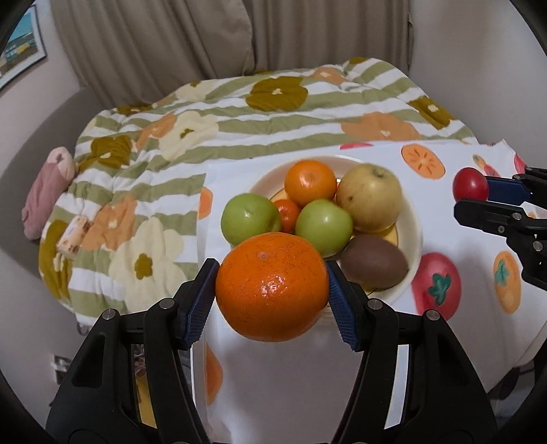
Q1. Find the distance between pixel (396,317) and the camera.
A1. 62 mm

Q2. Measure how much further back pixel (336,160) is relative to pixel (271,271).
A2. 162 mm

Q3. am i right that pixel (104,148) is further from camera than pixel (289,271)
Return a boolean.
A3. true

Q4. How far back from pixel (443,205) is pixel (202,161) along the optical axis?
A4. 415 mm

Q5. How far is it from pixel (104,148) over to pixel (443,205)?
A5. 1142 mm

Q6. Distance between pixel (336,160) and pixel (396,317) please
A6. 217 mm

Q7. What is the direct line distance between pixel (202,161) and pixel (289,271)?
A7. 619 mm

